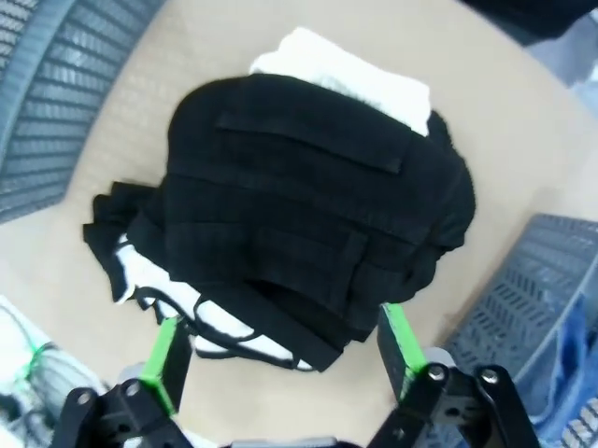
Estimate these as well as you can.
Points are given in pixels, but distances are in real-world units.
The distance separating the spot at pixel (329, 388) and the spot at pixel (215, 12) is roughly 16 inches.
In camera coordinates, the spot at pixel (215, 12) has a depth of 11 inches.
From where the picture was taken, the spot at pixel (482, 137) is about 11 inches away.
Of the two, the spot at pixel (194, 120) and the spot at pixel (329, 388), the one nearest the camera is the spot at pixel (194, 120).
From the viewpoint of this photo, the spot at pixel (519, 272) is 11 inches away.
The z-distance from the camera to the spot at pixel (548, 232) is 10 inches.
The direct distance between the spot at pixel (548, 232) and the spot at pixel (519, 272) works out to 2 inches.
